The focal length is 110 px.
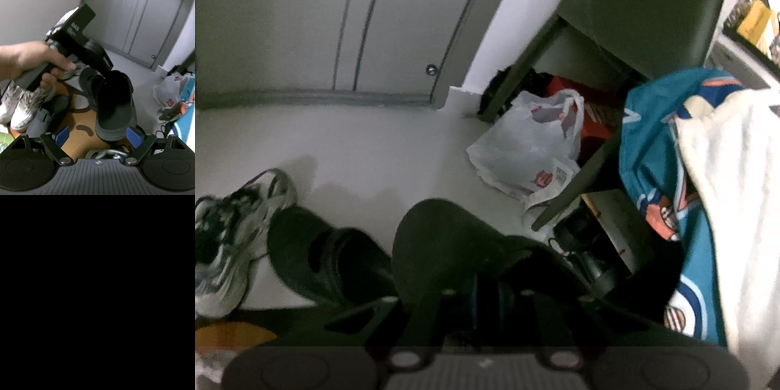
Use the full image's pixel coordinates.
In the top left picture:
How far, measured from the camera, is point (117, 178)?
0.137 ft

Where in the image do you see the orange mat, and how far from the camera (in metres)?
(83, 119), 0.466 metres

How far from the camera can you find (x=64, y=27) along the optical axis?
0.154 metres

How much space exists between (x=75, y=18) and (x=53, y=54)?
0.078 meters

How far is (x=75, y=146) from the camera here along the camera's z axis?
0.393 m

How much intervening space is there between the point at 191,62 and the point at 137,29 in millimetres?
443

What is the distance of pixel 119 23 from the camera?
0.676 metres

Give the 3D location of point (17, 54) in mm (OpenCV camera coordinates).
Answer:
(-132, -72, 140)

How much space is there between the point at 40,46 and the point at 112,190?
0.670ft

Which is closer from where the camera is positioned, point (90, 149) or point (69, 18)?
point (69, 18)

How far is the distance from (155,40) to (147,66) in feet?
0.710

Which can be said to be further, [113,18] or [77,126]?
[113,18]

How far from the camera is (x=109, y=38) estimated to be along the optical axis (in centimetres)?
81.1

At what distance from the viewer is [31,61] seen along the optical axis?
0.156 meters

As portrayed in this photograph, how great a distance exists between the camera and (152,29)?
0.573 meters

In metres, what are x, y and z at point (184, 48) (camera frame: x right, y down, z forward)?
(0.565, -0.332, 0.515)

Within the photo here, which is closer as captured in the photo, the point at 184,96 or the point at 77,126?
the point at 184,96

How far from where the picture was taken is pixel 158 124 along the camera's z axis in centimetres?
49.4

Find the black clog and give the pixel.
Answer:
(114, 105)
